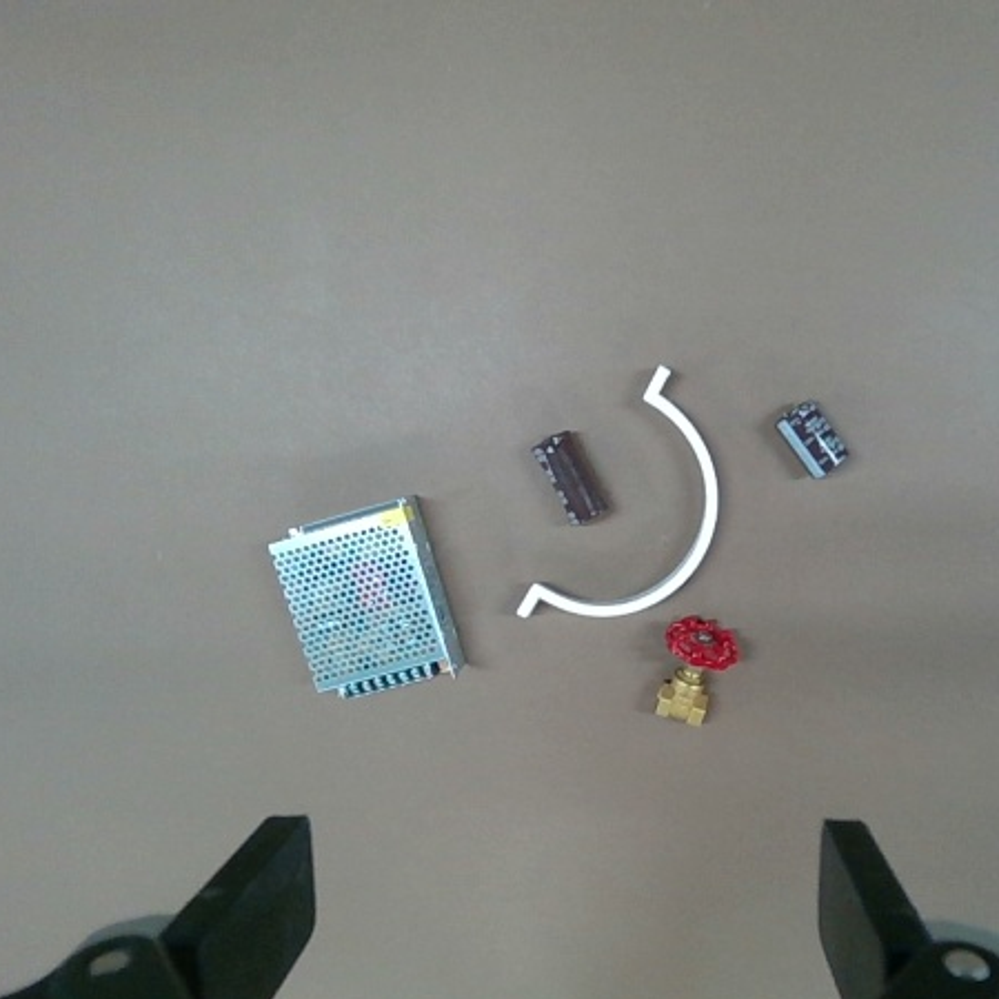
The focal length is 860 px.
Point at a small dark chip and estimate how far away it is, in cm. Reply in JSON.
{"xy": [560, 456], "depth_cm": 58.4}
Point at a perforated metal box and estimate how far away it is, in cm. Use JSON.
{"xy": [358, 576], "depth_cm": 58.8}
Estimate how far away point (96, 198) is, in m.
0.60
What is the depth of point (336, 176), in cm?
58.7
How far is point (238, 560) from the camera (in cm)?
62.8
